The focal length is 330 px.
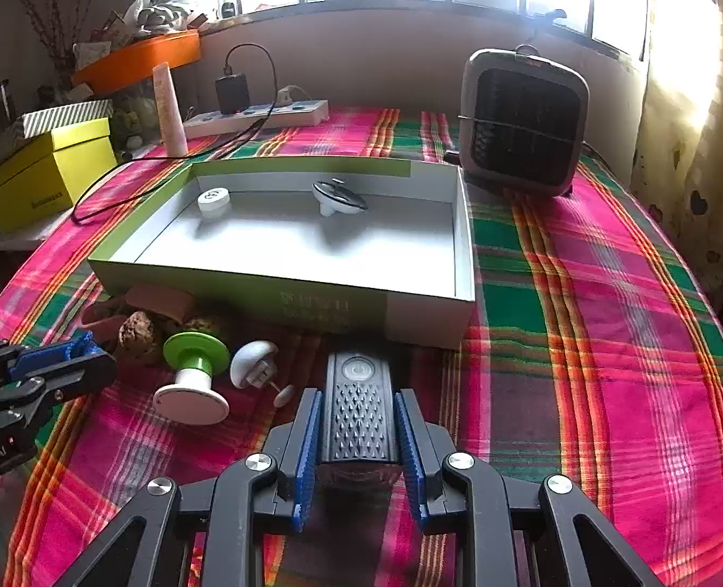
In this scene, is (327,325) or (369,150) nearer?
(327,325)

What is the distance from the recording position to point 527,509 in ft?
0.196

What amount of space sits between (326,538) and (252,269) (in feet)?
0.523

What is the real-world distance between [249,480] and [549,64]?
33.4cm

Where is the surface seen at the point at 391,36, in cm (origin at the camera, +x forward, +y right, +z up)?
(46.6, 5.6, 46.8)

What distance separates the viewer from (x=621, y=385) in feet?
0.446

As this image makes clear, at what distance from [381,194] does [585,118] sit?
0.200m

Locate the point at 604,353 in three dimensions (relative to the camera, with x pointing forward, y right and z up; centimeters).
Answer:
(15.2, 14.1, -3.2)

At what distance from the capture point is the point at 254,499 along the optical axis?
64mm

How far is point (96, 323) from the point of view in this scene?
0.154m

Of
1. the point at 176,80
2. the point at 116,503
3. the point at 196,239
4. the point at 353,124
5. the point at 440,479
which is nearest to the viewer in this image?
the point at 440,479

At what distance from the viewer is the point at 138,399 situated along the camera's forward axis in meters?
0.137

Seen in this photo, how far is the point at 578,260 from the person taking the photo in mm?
210

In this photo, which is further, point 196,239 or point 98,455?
point 196,239

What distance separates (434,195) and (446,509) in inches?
9.08

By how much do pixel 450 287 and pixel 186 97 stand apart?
69.6 centimetres

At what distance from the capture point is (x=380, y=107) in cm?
56.2

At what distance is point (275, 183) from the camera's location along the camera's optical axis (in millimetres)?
270

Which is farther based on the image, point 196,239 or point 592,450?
point 196,239

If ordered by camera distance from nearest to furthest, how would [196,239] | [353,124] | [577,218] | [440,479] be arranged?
[440,479]
[196,239]
[577,218]
[353,124]

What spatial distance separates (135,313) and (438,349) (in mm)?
160

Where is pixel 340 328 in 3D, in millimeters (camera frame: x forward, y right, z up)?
(159, -10, -17)

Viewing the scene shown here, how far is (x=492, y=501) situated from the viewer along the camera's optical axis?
59mm
